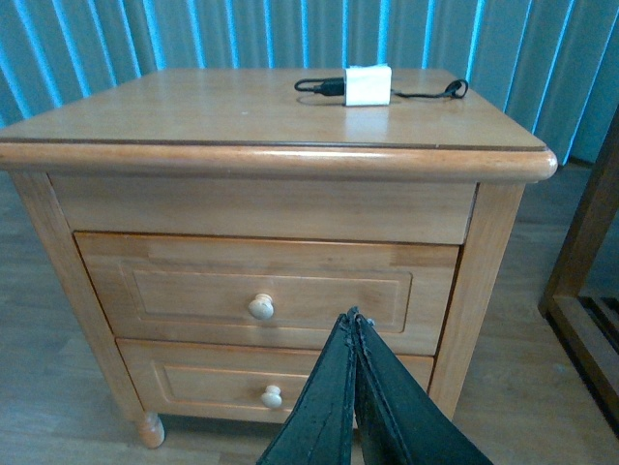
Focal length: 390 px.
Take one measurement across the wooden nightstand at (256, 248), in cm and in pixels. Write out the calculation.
Real size ~ 45.0 cm
Opposite edges: (56, 269), (511, 222)
Apparent size = sqrt((511 - 56)**2 + (269 - 222)**2) = 457 px
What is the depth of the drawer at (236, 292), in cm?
41.2
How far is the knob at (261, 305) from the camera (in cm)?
39.0
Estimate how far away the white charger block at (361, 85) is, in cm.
40.7
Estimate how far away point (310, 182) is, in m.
0.319
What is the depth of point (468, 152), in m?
0.291
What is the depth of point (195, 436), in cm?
61.9
